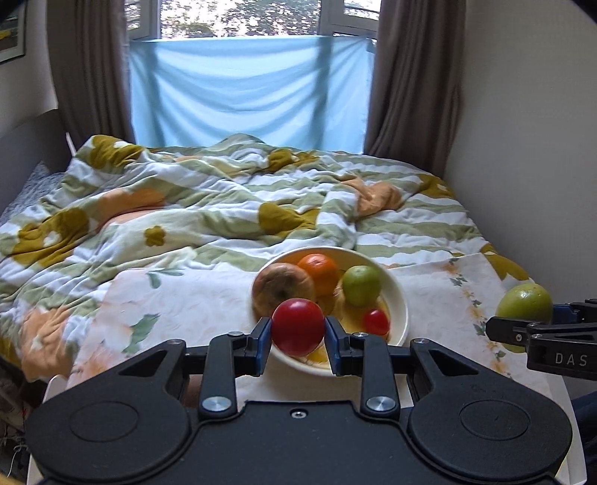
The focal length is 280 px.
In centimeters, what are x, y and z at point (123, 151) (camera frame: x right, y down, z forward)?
(-65.6, -40.9, 82.7)

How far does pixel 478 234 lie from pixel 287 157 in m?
0.81

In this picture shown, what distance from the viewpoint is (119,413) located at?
0.05 meters

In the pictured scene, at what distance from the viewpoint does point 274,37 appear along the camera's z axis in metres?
1.04

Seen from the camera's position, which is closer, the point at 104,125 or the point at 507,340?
the point at 507,340

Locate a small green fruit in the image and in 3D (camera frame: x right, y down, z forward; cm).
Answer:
[362, 284], at (7.7, 2.9, 33.5)

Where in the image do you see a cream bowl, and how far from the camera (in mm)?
(400, 298), 338 mm

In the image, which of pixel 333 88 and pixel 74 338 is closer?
pixel 74 338

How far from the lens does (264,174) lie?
3.459ft

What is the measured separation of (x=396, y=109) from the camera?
3.777ft

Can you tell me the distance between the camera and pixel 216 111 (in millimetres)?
1281

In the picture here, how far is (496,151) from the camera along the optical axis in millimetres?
849

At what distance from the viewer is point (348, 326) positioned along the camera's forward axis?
333 millimetres

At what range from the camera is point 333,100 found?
129.6 cm

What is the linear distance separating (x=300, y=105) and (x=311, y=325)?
1.44 m

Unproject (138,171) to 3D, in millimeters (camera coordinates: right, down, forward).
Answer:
(-543, -303, 795)

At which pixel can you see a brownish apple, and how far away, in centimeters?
(280,285), 29.3 centimeters

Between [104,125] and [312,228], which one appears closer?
[312,228]

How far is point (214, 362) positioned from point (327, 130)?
1.53 metres

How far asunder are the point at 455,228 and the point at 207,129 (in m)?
1.30

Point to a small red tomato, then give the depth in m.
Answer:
(376, 321), 0.313 m
